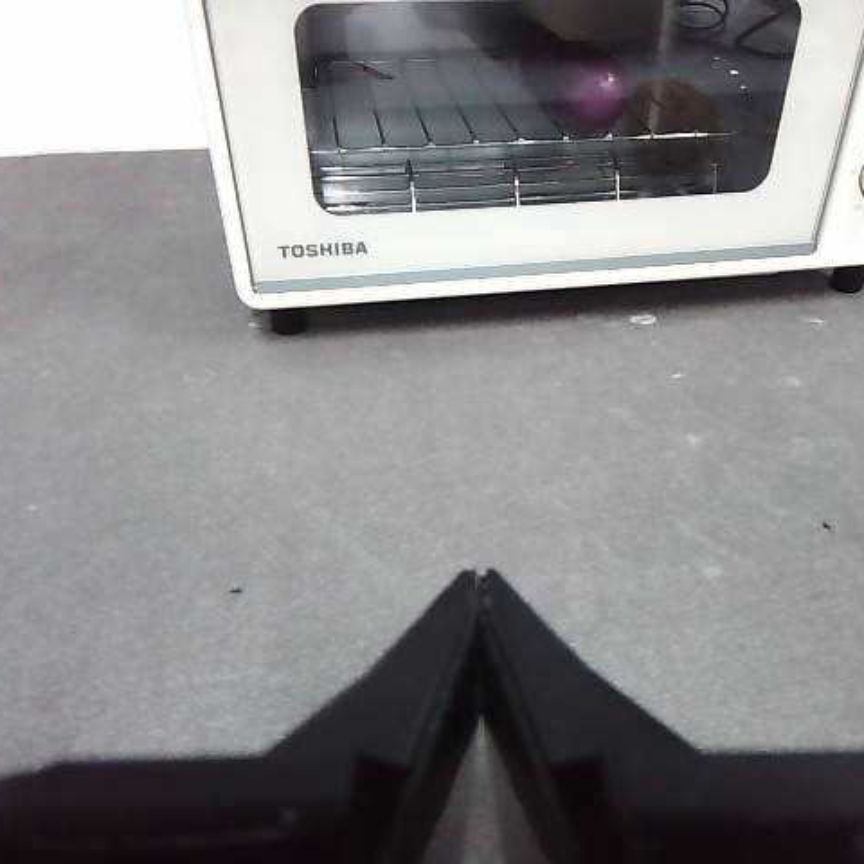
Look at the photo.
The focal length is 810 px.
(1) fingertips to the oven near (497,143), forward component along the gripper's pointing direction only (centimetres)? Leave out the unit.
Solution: 30
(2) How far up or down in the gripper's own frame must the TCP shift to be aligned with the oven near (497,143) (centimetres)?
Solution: up: 6
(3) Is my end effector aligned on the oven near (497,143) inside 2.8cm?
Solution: no
